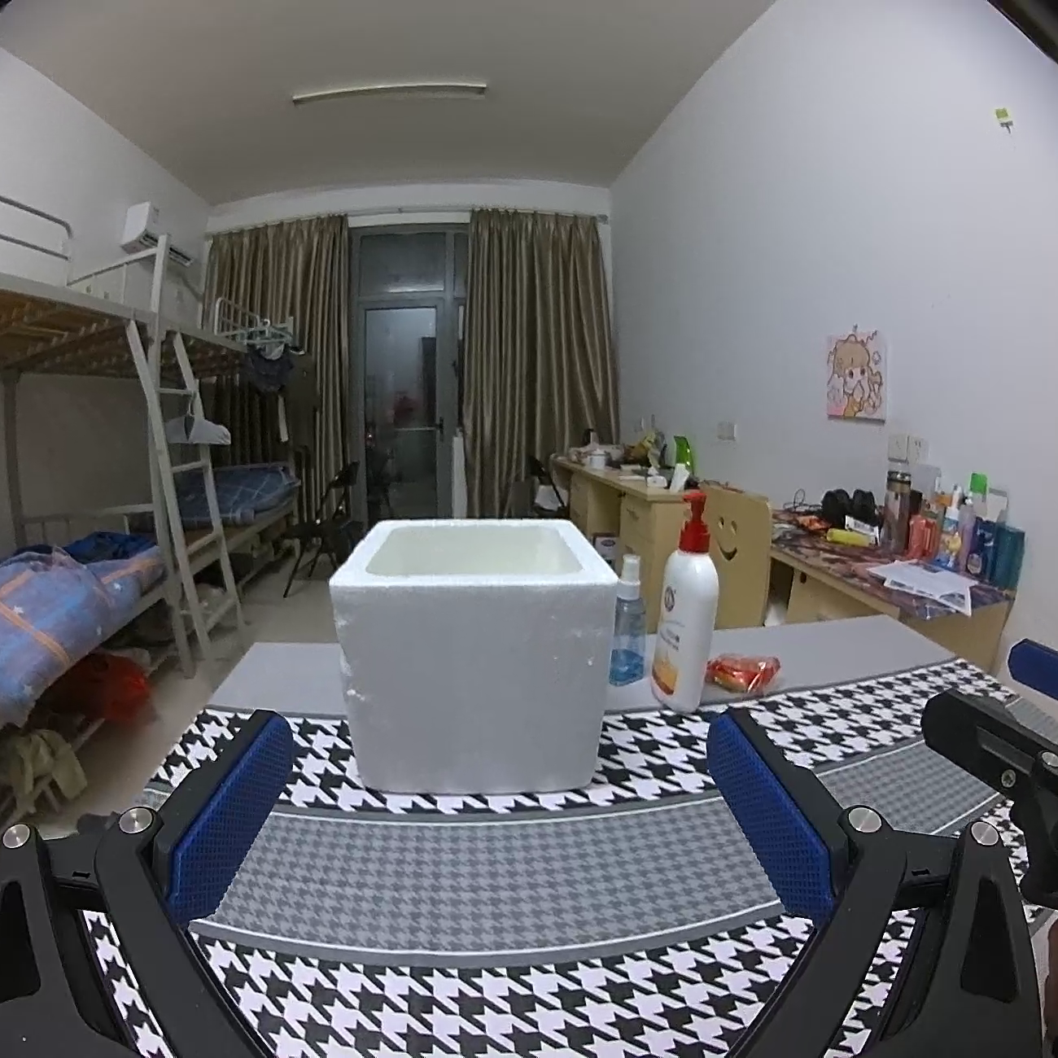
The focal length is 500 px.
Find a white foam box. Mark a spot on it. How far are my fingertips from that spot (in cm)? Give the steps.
Where the fingertips would meet: at (498, 697), depth: about 13.1 cm
White foam box: at (474, 633), depth: about 29.1 cm
Forward = object depth - fingertip depth = 29.1 - 13.1 = 16.0 cm
Right of the fingertips: about -1.4 cm
Down from the fingertips: about 0.4 cm
Straight-line distance = sqrt(forward^2 + right^2 + down^2) = sqrt(16.0^2 + (-1.4)^2 + 0.4^2) = 16.1 cm
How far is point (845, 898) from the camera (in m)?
0.047
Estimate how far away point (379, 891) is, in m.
0.241
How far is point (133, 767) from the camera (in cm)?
121.2
